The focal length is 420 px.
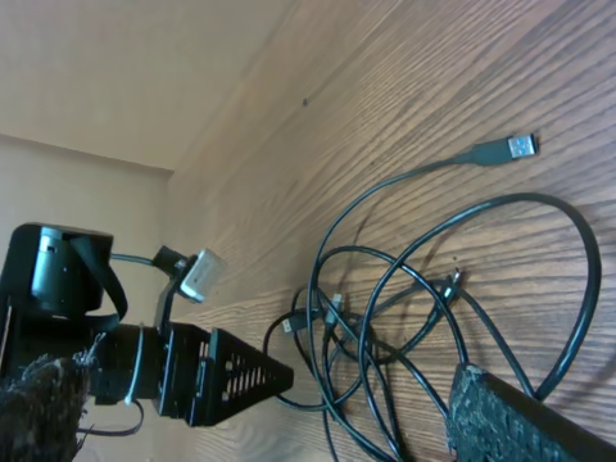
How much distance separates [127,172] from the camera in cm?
103.9

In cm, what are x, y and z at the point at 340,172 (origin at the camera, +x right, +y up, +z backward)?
(3.1, 5.8, -41.6)

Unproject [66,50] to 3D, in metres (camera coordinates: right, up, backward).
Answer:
(-0.379, 0.283, -0.618)

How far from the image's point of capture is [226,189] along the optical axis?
0.689 meters

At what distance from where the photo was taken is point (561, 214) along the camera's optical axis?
23.6 centimetres

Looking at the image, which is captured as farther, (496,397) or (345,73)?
(345,73)

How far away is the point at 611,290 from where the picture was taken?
0.213 m

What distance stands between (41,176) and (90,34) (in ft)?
1.595

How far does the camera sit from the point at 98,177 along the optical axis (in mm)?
997

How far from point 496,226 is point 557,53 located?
0.104 metres

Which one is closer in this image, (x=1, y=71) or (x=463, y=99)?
(x=463, y=99)

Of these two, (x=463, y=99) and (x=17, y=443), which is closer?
(x=17, y=443)

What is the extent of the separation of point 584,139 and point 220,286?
543 millimetres

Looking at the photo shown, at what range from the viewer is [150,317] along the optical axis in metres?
0.984

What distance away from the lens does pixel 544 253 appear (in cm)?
24.2

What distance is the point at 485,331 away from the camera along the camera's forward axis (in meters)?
0.267

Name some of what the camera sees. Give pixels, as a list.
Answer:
- cables (445, 295)

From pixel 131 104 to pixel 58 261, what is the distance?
56.7 centimetres
